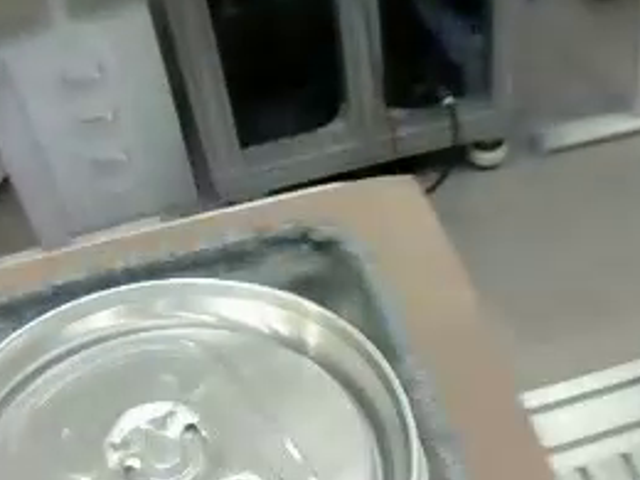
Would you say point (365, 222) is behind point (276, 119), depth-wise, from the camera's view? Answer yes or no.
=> No.
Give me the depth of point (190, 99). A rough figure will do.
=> 1.5 m.
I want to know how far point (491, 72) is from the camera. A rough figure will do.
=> 1.6 m.
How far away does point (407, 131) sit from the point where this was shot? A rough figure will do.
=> 1.6 m.
